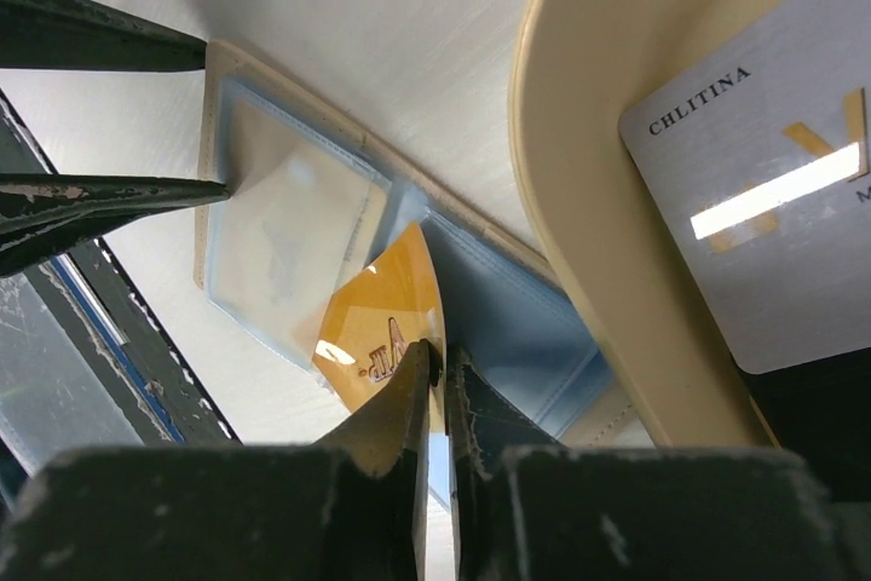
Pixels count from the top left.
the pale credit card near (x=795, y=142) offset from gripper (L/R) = right 58 mm
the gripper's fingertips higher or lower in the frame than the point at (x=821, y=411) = higher
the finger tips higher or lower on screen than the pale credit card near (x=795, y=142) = lower
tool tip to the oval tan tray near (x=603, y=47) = 90 mm
